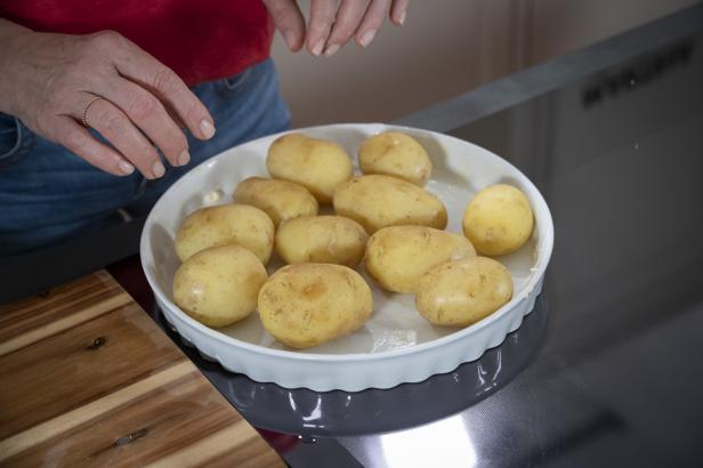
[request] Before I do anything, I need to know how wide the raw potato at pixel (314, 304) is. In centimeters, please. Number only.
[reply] 5.4
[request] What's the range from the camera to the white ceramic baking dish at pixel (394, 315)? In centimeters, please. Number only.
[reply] 95.2
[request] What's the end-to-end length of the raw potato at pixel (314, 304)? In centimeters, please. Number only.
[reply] 7.6
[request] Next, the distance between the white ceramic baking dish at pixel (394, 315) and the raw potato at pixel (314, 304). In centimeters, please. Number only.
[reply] 7.9
